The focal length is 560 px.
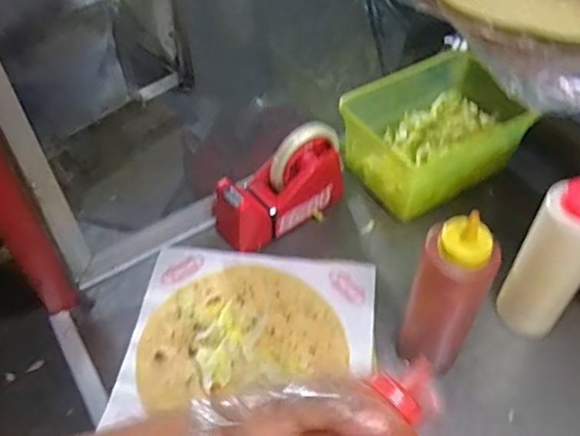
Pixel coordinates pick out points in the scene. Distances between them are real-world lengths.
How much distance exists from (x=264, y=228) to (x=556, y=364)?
35.0 centimetres

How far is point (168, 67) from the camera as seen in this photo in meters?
2.22

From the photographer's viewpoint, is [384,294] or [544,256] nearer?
[544,256]

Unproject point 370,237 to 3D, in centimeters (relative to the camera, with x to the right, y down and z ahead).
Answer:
(9.7, 2.4, 67.3)

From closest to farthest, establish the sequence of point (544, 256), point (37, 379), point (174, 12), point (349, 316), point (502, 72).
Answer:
point (502, 72) → point (544, 256) → point (349, 316) → point (37, 379) → point (174, 12)

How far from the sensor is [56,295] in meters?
0.63

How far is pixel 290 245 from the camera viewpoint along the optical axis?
0.68m

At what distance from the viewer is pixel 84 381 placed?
1.820 ft

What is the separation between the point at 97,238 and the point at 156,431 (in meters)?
0.36

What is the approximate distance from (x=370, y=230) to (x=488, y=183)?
0.18 meters

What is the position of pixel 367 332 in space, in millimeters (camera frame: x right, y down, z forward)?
(82, 122, 596)

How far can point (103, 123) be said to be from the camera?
2.13 metres

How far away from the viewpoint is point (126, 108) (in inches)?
85.78

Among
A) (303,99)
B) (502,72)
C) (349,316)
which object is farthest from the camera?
(303,99)

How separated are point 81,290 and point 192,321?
140 mm

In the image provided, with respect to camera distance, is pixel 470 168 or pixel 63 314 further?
pixel 470 168

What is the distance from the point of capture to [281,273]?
2.117 feet

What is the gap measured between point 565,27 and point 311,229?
0.37m

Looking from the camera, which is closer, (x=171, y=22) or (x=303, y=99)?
(x=303, y=99)

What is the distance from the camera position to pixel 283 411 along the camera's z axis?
0.33 m

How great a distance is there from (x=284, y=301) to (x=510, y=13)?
0.36 metres

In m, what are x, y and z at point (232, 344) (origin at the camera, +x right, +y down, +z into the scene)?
(-0.059, 0.128, 0.569)

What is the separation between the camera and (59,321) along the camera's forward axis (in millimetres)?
604
